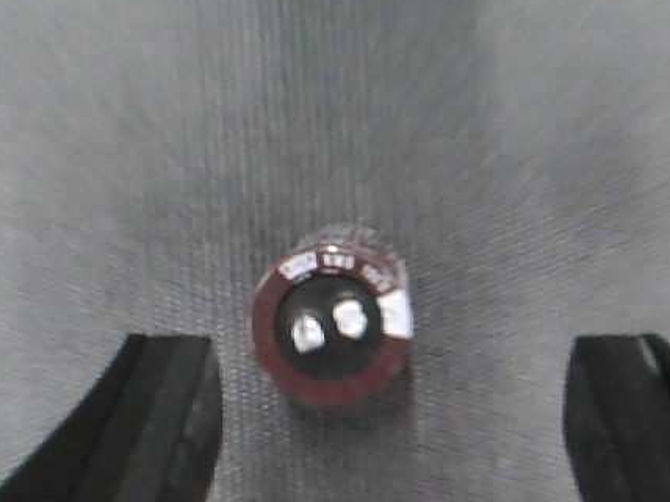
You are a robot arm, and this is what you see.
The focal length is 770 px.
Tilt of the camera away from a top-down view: 9 deg
